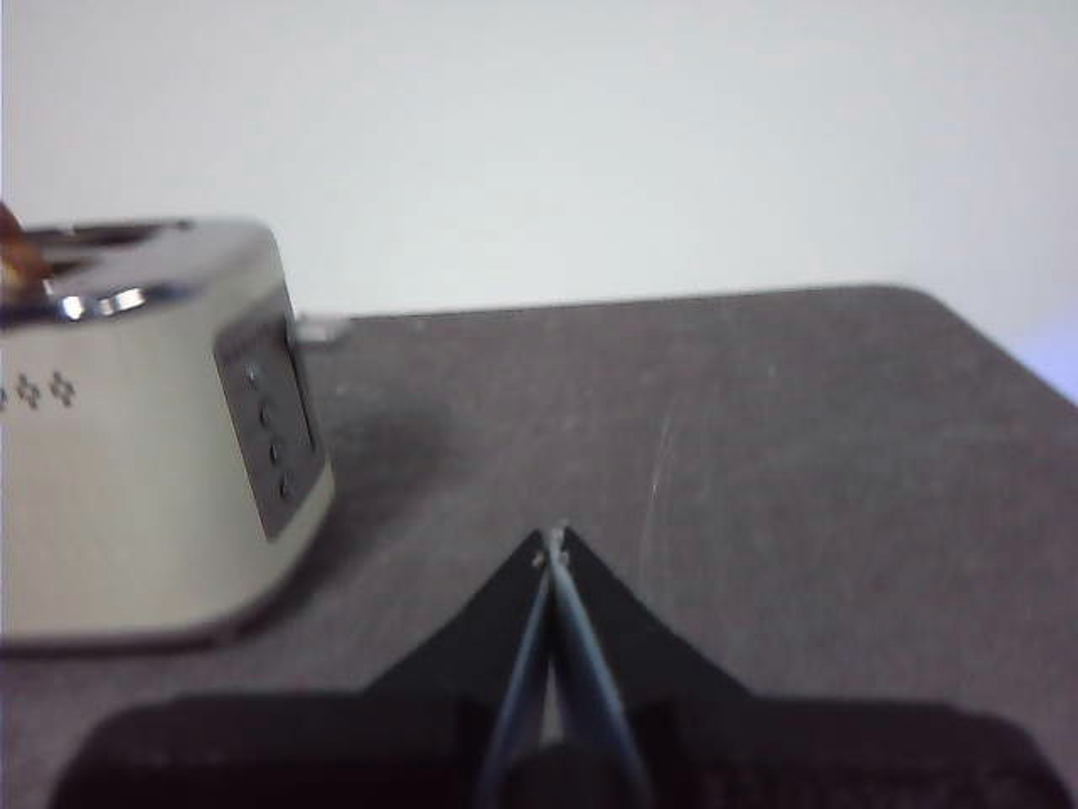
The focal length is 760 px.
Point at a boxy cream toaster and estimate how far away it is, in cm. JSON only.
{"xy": [165, 484], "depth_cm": 32.0}
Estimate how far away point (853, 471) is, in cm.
46.3
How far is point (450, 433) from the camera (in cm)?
54.9
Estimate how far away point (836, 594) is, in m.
0.368
